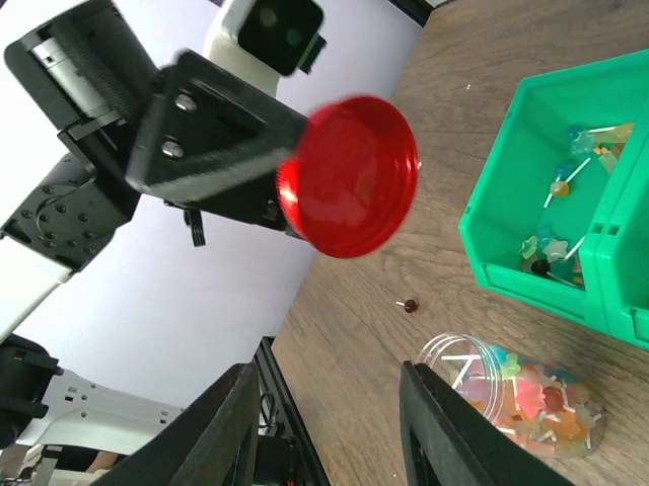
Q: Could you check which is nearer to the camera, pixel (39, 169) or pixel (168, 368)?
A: Going with pixel (39, 169).
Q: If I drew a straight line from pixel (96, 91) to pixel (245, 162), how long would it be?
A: ~12.7 centimetres
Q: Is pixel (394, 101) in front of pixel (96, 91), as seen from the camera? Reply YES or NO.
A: NO
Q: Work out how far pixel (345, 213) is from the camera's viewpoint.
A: Somewhere near 17.3 centimetres.
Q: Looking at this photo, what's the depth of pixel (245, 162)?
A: Pixel (245, 162) sits about 15.3 centimetres away.
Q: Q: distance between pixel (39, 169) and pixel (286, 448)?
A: 56.6 centimetres or so.
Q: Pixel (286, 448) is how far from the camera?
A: That's 56.0 centimetres.
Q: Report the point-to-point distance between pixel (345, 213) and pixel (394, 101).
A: That's roughly 60.2 centimetres.
